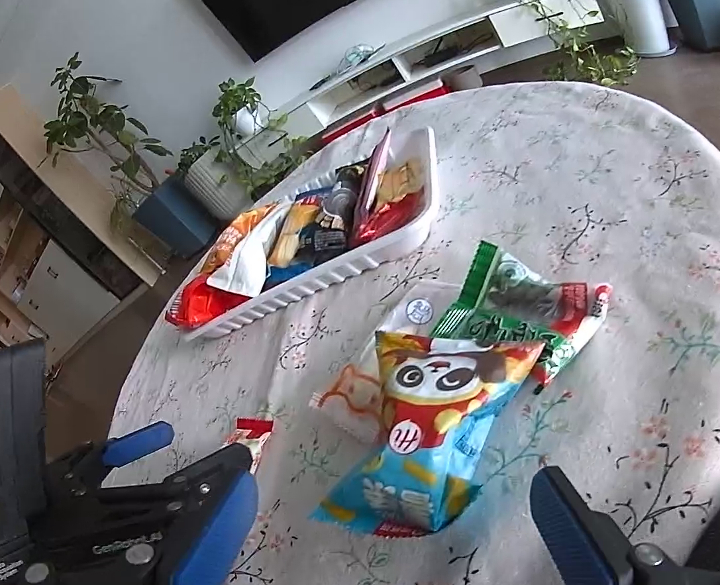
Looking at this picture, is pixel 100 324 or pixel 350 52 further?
pixel 100 324

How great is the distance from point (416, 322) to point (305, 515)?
0.400 feet

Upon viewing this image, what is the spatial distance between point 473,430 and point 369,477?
4.4 centimetres

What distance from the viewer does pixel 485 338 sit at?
0.18 metres

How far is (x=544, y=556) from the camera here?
108 mm

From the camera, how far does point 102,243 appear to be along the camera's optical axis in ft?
9.07

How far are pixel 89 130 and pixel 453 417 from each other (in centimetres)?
291.3

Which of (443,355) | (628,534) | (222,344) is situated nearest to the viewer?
(628,534)

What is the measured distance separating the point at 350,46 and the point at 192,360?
210.8 cm

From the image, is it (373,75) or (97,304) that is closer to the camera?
(373,75)

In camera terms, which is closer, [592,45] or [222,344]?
[222,344]

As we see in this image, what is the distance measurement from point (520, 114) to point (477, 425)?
35.1 centimetres

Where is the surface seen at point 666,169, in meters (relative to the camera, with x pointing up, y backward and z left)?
(0.094, -0.209, -0.200)

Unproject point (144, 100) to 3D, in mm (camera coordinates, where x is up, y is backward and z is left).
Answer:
(1305, -2170, 1401)

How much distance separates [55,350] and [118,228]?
2323mm

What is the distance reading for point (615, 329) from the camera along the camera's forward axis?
6.26 inches

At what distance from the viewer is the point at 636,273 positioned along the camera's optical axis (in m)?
0.17

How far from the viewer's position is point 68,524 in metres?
0.12

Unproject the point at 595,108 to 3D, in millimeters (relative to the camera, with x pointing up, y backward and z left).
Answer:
(185, -310, -213)

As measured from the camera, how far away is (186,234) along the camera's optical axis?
2.49m

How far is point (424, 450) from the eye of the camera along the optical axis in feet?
0.42

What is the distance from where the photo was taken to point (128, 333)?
2620 millimetres

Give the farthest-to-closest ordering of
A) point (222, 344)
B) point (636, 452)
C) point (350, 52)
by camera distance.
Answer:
point (350, 52) > point (222, 344) > point (636, 452)
